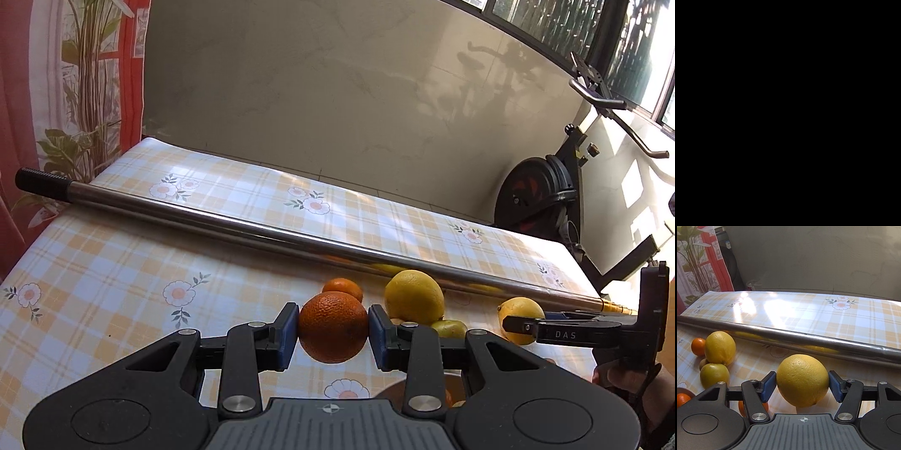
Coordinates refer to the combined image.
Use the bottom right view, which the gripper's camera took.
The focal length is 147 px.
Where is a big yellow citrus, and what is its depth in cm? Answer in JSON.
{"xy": [802, 380], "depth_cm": 11.6}
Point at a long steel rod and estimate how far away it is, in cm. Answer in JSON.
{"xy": [809, 340], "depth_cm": 20.1}
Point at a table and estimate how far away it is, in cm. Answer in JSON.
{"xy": [877, 320], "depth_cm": 25.2}
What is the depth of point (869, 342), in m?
0.216
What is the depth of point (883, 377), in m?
0.169
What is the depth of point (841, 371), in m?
0.188
